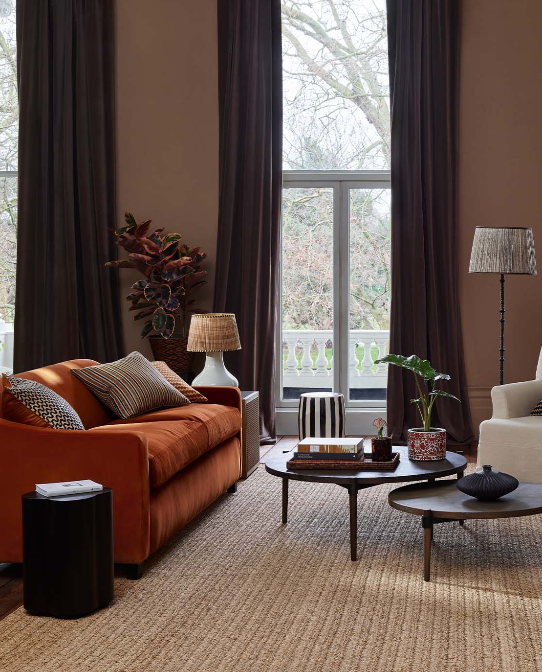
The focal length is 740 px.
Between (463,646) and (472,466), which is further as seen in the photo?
(472,466)

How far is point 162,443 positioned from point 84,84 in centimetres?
381

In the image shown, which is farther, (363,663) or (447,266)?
(447,266)

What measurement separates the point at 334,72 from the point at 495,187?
160cm

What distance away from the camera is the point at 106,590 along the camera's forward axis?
265cm

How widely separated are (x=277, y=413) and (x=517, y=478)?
8.47ft

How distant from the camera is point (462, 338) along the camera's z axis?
18.9 feet

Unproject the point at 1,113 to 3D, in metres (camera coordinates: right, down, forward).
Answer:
(-2.32, -1.91, 6.34)

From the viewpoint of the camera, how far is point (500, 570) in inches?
118

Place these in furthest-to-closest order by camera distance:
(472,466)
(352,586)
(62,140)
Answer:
(62,140)
(472,466)
(352,586)

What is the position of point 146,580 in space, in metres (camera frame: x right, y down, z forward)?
(-0.49, 0.97, 2.93)

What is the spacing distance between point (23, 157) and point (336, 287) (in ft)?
9.01

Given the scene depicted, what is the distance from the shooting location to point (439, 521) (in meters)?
2.99

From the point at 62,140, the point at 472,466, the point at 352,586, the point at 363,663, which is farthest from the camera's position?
the point at 62,140

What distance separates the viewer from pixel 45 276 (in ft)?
19.6

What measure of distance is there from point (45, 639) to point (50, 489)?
0.49m

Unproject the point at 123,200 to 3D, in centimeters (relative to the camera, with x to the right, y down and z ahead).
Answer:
(-120, -111, 605)

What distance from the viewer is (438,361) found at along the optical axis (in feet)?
18.7

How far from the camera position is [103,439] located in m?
2.90

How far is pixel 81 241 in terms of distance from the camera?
595 centimetres

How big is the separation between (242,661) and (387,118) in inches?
187

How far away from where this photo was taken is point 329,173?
19.9 feet
